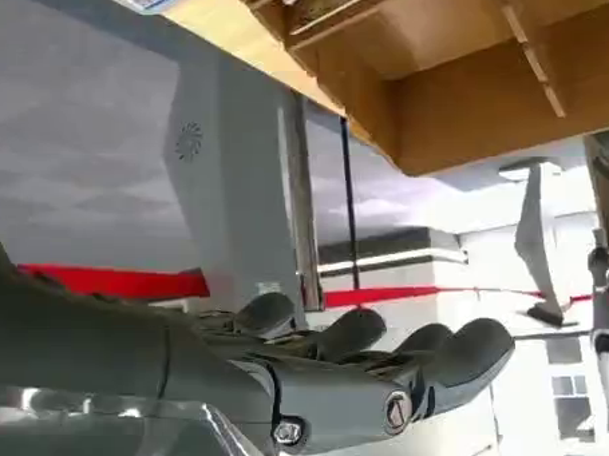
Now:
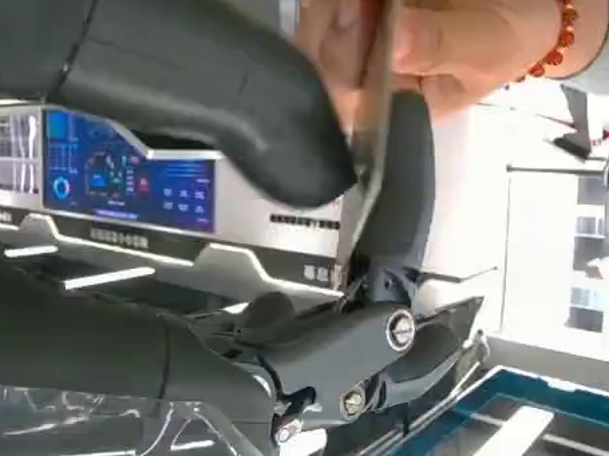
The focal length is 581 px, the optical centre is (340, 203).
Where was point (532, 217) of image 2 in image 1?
[514, 387]
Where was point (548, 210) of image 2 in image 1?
[528, 378]
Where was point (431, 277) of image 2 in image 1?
out of view
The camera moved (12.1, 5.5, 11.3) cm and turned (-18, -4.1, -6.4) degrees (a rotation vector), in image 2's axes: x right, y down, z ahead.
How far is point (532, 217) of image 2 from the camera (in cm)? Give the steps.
Same point in image 1: (514, 387)
Lens distortion: small
Without the rotation = (514, 387) rotated by (18, 4.1, 6.4) degrees = (539, 221)
Disparity in x = 539 - 532 = 7 px, too small to triangulate
Depth by eye ≈ 588.6 cm
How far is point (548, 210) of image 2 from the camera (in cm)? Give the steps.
Same point in image 1: (528, 378)
Lens distortion: small
Without the rotation = (528, 378) rotated by (18, 4.1, 6.4) degrees = (555, 214)
Disparity in x = 555 - 548 = 7 px, too small to triangulate
Depth by eye ≈ 578.2 cm
